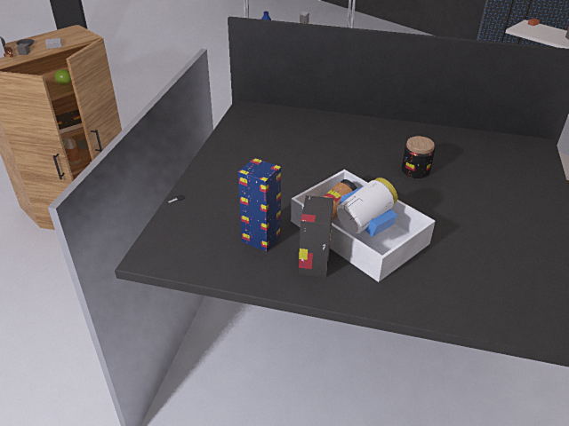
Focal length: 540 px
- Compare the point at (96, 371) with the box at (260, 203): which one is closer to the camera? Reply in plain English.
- Comparing the point at (96, 371) with the box at (260, 203), the nearer to the camera is the box at (260, 203).
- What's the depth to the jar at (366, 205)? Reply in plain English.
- Seen from the camera, the jar at (366, 205) lies at a depth of 4.2 ft.
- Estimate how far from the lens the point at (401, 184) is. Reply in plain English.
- The point at (401, 184) has a depth from the camera of 5.1 ft.
